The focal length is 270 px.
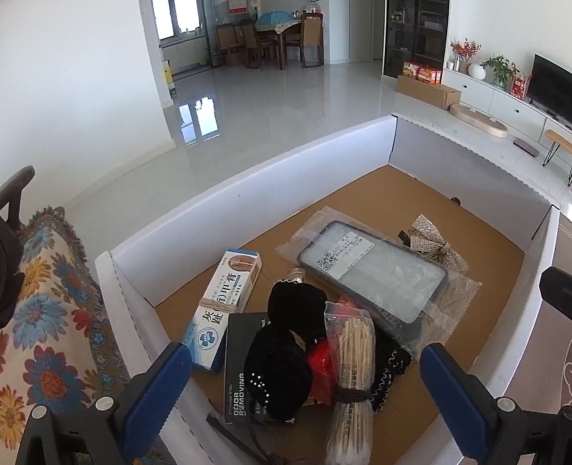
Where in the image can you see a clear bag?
(377, 274)

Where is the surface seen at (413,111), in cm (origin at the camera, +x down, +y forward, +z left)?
(-117.0, 218.3, -115.0)

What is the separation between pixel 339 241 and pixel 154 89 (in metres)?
1.790

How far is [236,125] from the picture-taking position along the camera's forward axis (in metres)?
2.102

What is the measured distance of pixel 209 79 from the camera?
3.674 meters

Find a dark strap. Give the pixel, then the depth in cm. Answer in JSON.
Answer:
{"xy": [275, 461], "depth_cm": 14.3}

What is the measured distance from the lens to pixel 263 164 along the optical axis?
0.309 m

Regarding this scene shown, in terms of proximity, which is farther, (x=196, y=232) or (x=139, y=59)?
(x=139, y=59)

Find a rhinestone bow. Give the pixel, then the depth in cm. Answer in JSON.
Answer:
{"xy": [437, 243], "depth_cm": 26.2}

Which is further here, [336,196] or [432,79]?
[432,79]

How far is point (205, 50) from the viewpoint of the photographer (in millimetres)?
4119

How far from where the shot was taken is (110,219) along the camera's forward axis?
138.4 centimetres

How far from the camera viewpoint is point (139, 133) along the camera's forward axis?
160.0 centimetres

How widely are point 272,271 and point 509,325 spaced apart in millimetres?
257

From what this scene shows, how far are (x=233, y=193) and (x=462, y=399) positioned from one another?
275mm

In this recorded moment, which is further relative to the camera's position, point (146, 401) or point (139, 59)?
point (139, 59)

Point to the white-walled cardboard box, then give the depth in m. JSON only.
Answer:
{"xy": [243, 201], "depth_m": 0.308}

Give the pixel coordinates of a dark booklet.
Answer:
(239, 359)

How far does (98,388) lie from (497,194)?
0.785 meters

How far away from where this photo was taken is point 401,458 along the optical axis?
15.6 cm

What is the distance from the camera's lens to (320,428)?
19.1 centimetres

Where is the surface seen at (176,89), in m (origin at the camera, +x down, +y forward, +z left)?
(-2.219, 3.538, 1.670)
